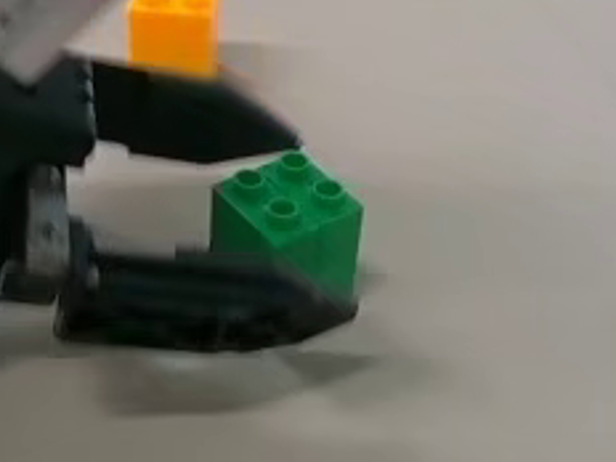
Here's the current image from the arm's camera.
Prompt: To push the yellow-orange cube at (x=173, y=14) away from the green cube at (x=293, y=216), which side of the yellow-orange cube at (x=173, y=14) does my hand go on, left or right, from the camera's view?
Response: right

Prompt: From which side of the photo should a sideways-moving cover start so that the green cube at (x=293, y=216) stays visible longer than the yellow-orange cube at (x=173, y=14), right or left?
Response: left

